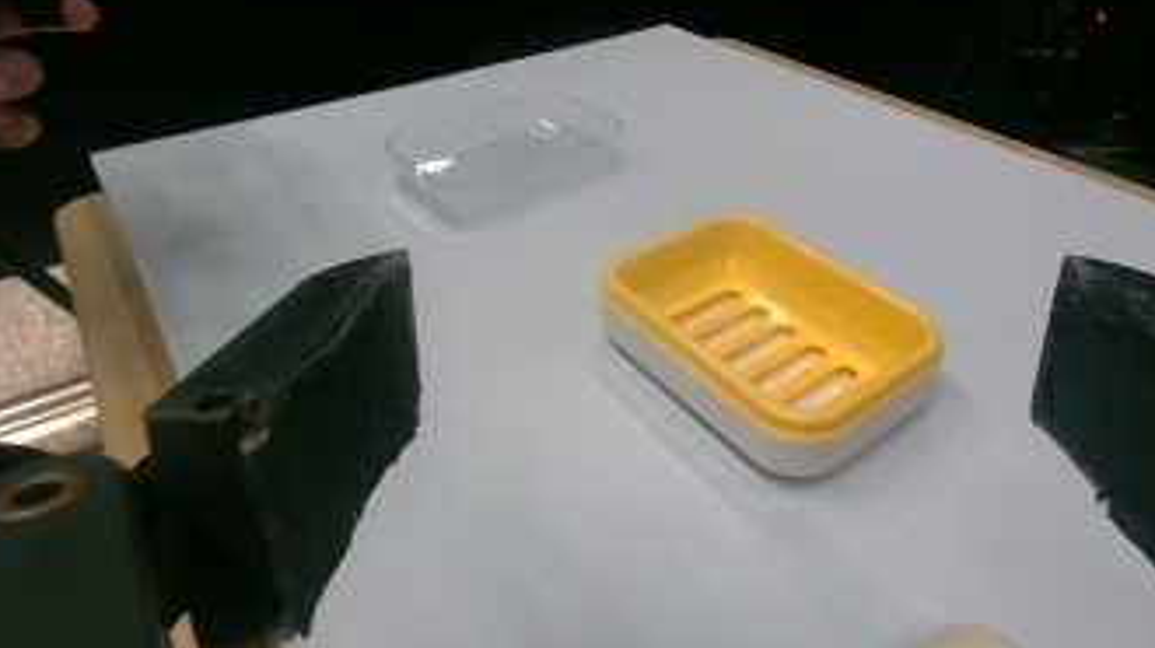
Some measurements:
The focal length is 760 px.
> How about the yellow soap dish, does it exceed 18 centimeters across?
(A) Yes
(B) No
(B)
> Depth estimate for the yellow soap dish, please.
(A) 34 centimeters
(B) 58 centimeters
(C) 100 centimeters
(A)
